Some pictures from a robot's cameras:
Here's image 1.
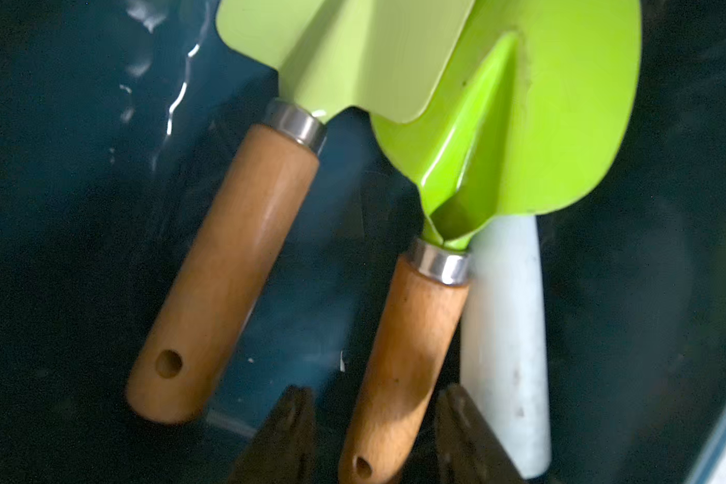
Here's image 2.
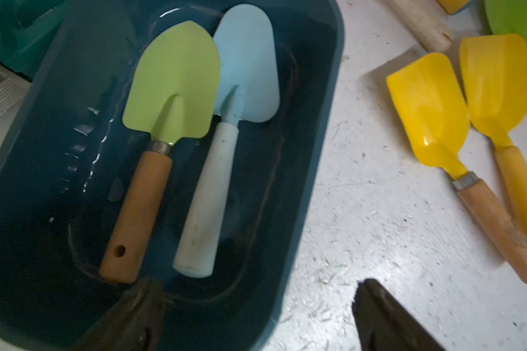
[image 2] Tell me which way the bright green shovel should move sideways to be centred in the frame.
Right.
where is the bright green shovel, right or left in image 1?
Right.
